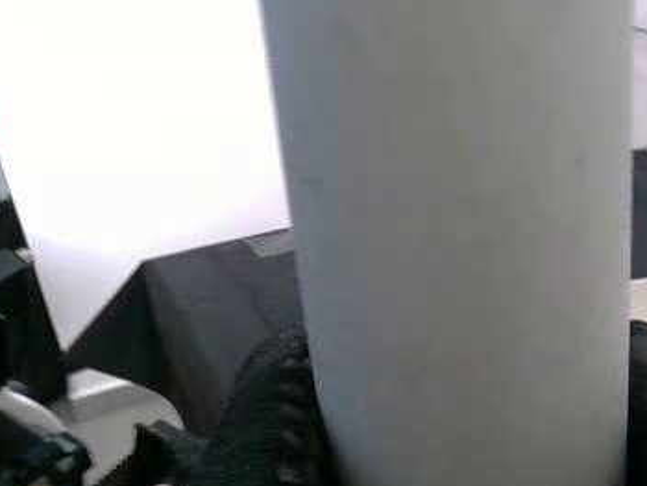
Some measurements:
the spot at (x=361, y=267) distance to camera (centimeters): 6.5
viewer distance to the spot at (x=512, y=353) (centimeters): 6.3
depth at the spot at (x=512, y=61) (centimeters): 5.9
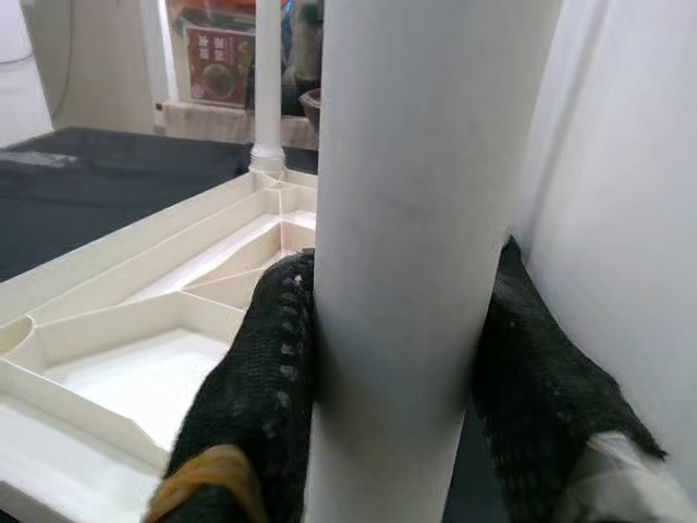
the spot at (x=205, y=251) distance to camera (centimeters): 44.3
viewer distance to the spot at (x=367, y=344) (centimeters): 7.0
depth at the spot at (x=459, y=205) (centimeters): 6.1
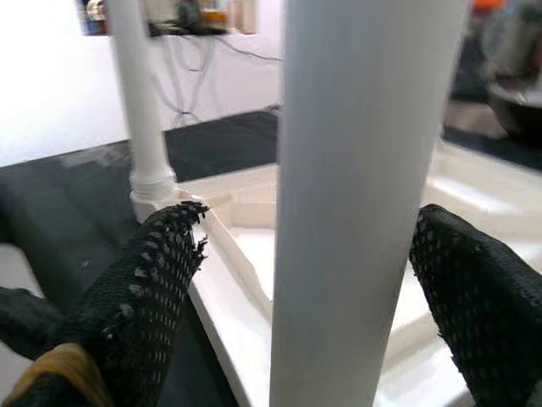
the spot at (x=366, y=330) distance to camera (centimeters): 8.3
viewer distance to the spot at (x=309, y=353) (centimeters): 8.5
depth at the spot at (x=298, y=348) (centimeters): 8.6
